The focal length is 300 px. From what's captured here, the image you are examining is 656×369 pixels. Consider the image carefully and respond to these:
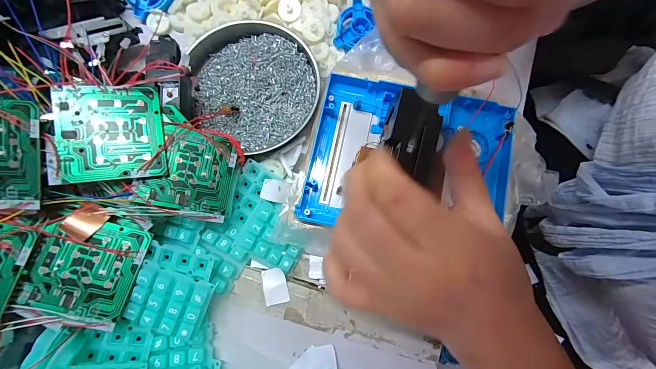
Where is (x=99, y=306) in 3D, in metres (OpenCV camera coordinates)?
(-0.169, 0.090, 0.222)

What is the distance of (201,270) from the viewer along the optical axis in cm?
24.7

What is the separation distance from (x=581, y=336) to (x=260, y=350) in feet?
1.023

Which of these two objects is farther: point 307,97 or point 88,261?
point 307,97

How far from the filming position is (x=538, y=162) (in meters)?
0.252

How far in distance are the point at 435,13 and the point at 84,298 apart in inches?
11.13

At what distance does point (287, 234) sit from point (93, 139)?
0.163 meters

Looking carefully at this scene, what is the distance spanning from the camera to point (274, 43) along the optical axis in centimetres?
30.3

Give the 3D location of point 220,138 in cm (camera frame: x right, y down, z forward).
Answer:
(-9.5, -4.0, 26.4)

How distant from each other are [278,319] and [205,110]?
210 mm

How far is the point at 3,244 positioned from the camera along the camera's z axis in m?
0.209

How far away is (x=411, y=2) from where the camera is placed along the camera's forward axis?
89mm

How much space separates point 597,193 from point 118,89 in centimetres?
36.2

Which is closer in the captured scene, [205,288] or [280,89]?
[205,288]

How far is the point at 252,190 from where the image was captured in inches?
10.94

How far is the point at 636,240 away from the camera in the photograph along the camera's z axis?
0.607 feet

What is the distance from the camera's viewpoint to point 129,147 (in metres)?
0.233

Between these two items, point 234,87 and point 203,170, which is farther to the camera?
point 234,87

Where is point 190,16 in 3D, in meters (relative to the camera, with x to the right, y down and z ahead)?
(-0.145, -0.177, 0.318)

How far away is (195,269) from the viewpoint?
0.809 feet

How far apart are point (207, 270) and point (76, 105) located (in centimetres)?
15.7
